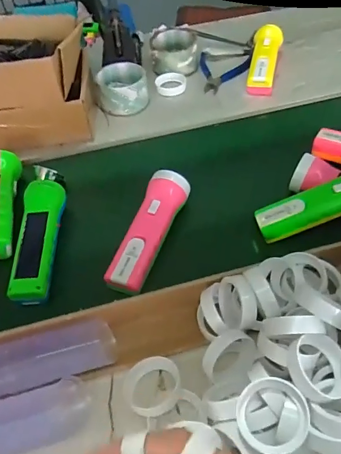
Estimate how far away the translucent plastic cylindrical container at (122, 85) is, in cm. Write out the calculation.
Opposite edges: (122, 62), (122, 116)
Actual size ~ 9.1 cm
Size in the image = 116 - 62 = 54 px
Focal length ~ 420 px
Depth = focal length * actual size / size in the image = 420 * 9.1 / 54 = 70.8 cm
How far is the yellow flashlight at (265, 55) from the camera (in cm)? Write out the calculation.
Opposite edges: (271, 24), (255, 95)
Actual size ~ 12.8 cm
Size in the image = sqrt((271 - 255)**2 + (95 - 24)**2) = 73 px
Depth = focal length * actual size / size in the image = 420 * 12.8 / 73 = 73.6 cm
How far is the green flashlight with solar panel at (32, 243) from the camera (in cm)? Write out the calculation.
Opposite edges: (49, 168), (25, 304)
Actual size ~ 17.3 cm
Size in the image = sqrt((49 - 25)**2 + (304 - 168)**2) = 138 px
Depth = focal length * actual size / size in the image = 420 * 17.3 / 138 = 52.7 cm
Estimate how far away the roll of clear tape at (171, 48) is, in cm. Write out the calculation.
Opposite edges: (150, 51), (197, 51)
Actual size ~ 8.6 cm
Size in the image = 197 - 150 = 47 px
Depth = focal length * actual size / size in the image = 420 * 8.6 / 47 = 76.9 cm
